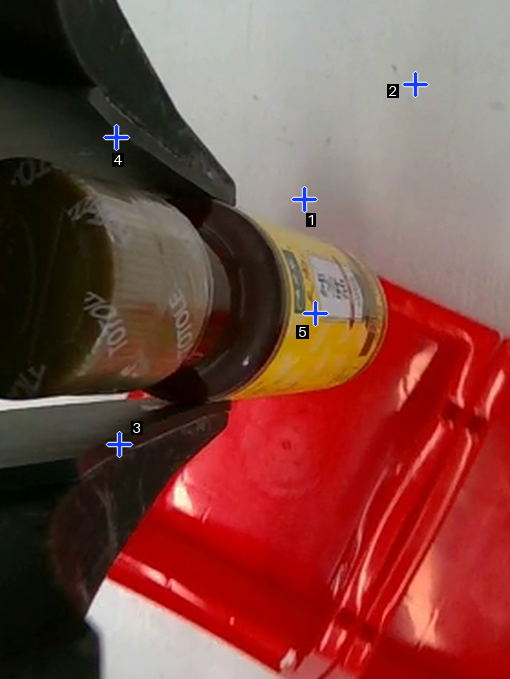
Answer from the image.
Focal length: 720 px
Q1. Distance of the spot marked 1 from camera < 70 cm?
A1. yes

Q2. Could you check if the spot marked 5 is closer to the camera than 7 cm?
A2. no

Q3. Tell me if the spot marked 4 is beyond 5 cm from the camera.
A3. yes

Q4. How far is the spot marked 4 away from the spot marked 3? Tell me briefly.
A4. Close to 3.8 cm.

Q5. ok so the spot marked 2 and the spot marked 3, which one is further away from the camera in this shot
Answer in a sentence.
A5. The spot marked 2 lies farther out.

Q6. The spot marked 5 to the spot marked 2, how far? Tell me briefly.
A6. Best guess: 23.9 cm.

